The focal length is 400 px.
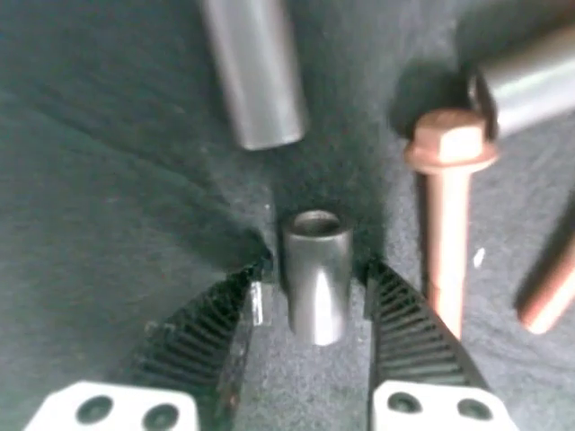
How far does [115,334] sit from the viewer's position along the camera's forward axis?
0.420ft

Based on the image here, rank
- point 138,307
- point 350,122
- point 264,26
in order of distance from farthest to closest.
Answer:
point 138,307 → point 350,122 → point 264,26

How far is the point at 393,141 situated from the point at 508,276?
0.054 metres

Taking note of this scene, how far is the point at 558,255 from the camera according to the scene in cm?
11.3

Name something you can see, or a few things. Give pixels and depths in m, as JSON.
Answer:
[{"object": "flat-lying copper hex-head bolt", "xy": [446, 225], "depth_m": 0.103}, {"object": "short dark-grey metal sleeve", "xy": [316, 297], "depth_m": 0.104}]

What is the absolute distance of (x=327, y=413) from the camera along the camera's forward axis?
143 millimetres

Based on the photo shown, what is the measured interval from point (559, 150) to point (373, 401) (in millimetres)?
75

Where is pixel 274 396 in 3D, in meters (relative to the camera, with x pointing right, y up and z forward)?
(-0.008, -0.062, 0.140)

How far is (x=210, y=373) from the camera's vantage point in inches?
3.36

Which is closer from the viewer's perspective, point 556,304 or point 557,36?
point 557,36

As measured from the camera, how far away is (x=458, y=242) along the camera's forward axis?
4.15 inches

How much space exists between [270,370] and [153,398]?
6.5 cm

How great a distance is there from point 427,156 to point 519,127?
0.062ft

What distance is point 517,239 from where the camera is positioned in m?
0.111

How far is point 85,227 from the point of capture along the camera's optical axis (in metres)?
0.111

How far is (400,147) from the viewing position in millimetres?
100

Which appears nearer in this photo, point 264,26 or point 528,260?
point 264,26

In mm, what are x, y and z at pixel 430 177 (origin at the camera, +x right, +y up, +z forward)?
(32, 9, 98)
